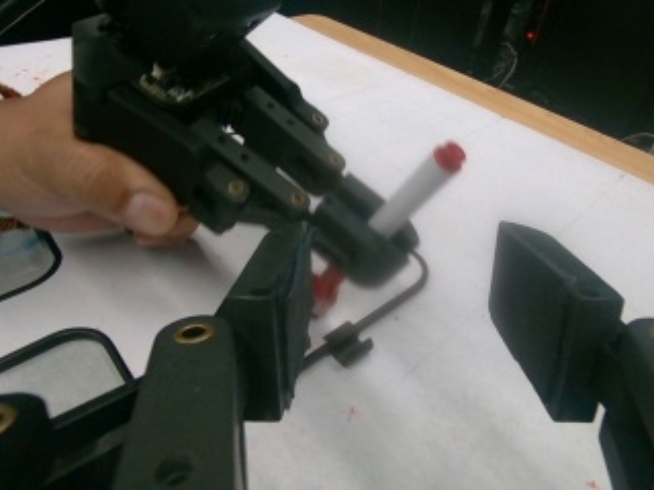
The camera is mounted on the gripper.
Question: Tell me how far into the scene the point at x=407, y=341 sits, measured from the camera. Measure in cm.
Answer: 22.0 cm.

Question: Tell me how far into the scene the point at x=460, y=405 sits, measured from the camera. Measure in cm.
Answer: 19.5 cm.

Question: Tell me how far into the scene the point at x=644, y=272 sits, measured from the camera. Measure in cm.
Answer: 26.1 cm.

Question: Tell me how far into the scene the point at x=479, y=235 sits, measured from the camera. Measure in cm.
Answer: 28.3 cm.

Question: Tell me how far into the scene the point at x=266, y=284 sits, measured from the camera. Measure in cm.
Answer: 7.6 cm.

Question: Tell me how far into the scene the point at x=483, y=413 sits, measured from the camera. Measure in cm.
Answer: 19.2 cm.

